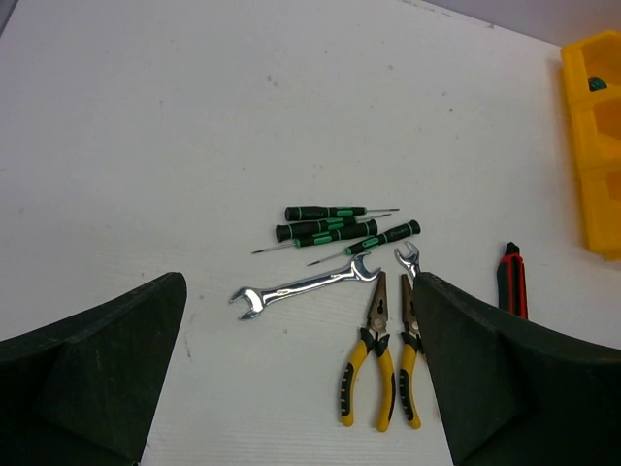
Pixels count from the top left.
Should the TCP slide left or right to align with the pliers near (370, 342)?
Right

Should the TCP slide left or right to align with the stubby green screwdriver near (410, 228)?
Right

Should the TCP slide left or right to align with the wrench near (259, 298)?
Left

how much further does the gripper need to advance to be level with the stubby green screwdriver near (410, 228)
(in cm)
Approx. 21.2 cm

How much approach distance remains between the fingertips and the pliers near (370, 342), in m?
Approx. 0.085 m

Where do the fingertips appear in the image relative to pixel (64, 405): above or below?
Above

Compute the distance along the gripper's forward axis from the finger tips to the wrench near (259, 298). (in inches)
Approx. 4.6 in

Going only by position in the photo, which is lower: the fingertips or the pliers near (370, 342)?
The pliers near (370, 342)

